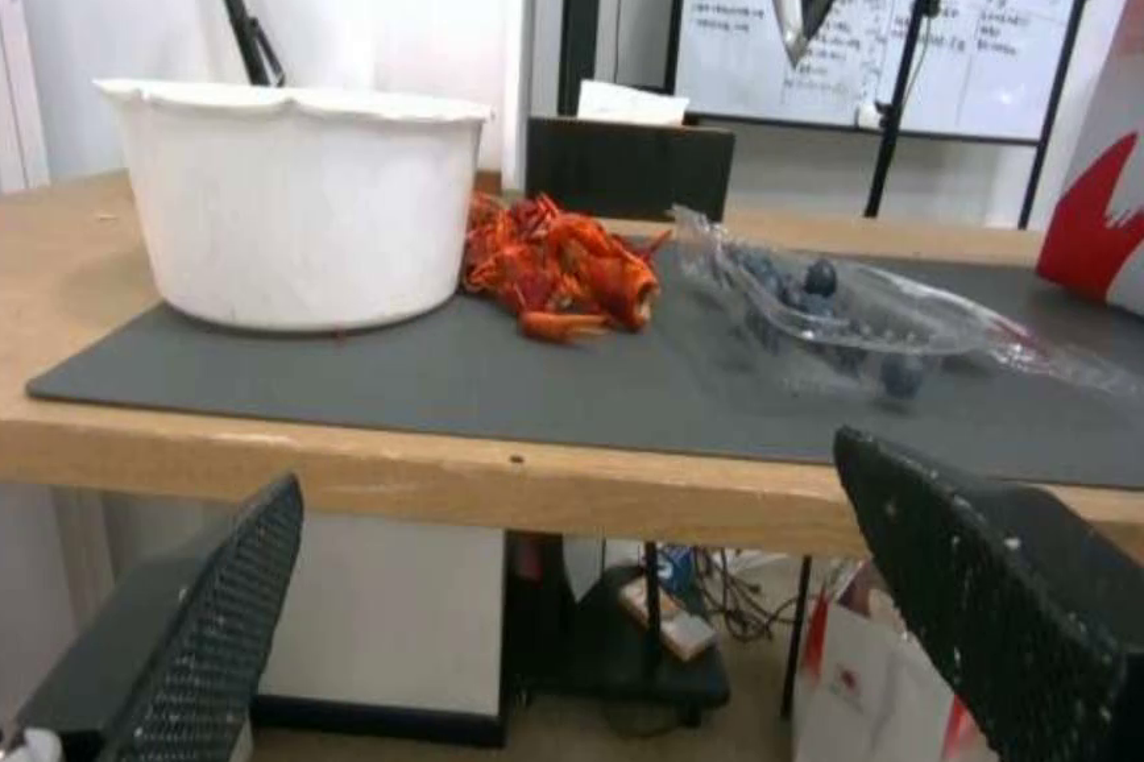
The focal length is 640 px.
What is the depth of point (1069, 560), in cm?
7.7
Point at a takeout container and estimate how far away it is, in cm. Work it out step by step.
Location: (302, 210)
Opposite edges: (137, 201), (466, 218)
Apparent span = sqrt((466 - 137)^2 + (218 - 201)^2) = 329 px
Real span: about 17.7 cm
Depth = focal length * real span / apparent span = 640 * 17.7 / 329 = 34.4 cm
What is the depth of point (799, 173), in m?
2.745
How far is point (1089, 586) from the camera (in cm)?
7.3
